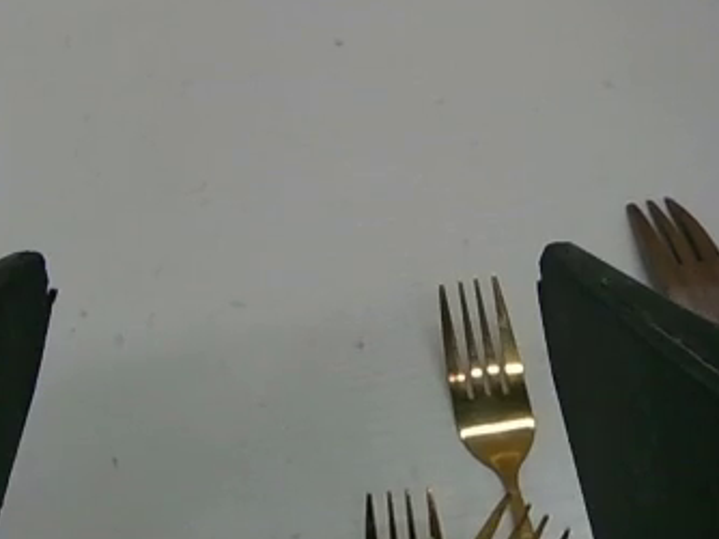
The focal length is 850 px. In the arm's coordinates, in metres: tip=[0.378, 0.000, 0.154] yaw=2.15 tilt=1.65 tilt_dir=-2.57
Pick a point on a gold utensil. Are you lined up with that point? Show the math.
Gold utensil: pixel (685, 261)
Going straight down, the gripper lands at: (365, 537)
Gap right in the picture: about 0.112 m
Gap up in the picture: about 0.084 m
Picture right, in the arm's axes = (cos(yaw), sin(yaw)) = (cos(2.15), sin(2.15)) = (-0.547, 0.837)
Picture up, in the arm's axes = (-sin(yaw), cos(yaw)) = (-0.837, -0.547)
Move = gap right * picture right + gap up * picture up = 0.112 * (-0.547, 0.837) + 0.084 * (-0.837, -0.547) = (-0.132, 0.048) m
Target = tip + move = (0.378, 0.000) + (-0.132, 0.048) = (0.246, 0.048) m
Distance to move = sqrt((-0.132)^2 + 0.048^2) = 0.140 m
Lined up (within 0.02 m)? 0.140 >= 0.02, so no
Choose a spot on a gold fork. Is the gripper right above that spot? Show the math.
Gold fork: pixel (494, 412)
Going straight down, the gripper lands at: (365, 537)
Gap right in the picture: about 0.040 m
Gap up in the picture: about 0.034 m
Picture right, in the arm's axes = (cos(yaw), sin(yaw)) = (cos(2.15), sin(2.15)) = (-0.547, 0.837)
Picture up, in the arm's axes = (-sin(yaw), cos(yaw)) = (-0.837, -0.547)
Move = gap right * picture right + gap up * picture up = 0.040 * (-0.547, 0.837) + 0.034 * (-0.837, -0.547) = (-0.050, 0.015) m
Target = tip + move = (0.378, 0.000) + (-0.050, 0.015) = (0.328, 0.015) m
Distance to move = sqrt((-0.050)^2 + 0.015^2) = 0.052 m
Lined up (within 0.02 m)? 0.052 >= 0.02, so no
